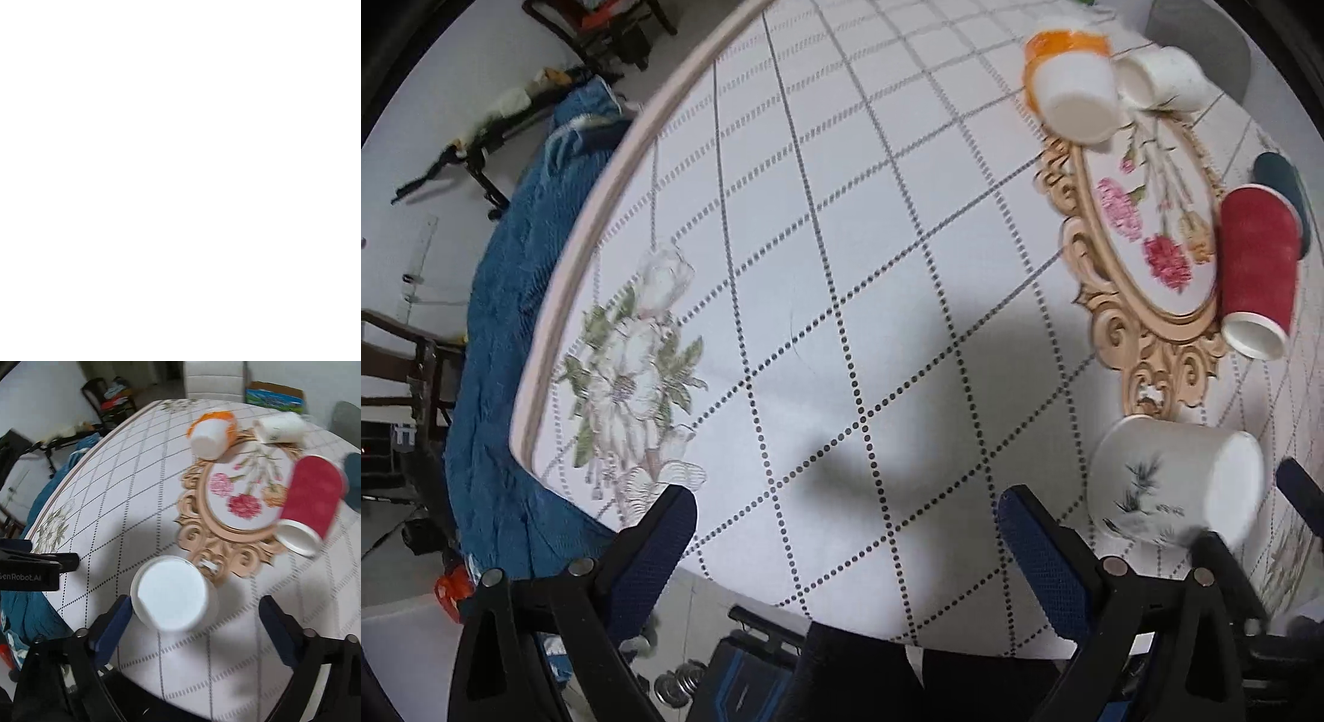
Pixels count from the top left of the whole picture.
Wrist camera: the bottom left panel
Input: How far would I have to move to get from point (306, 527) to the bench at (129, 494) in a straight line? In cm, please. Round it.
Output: 27 cm
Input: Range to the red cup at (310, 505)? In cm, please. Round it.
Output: 14 cm
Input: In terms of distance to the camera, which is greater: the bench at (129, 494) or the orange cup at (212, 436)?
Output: The bench
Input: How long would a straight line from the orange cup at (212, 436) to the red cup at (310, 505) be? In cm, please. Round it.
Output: 17 cm
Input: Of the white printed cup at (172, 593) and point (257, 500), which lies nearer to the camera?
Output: The white printed cup at (172, 593)
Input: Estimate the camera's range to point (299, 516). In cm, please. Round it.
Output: 15 cm
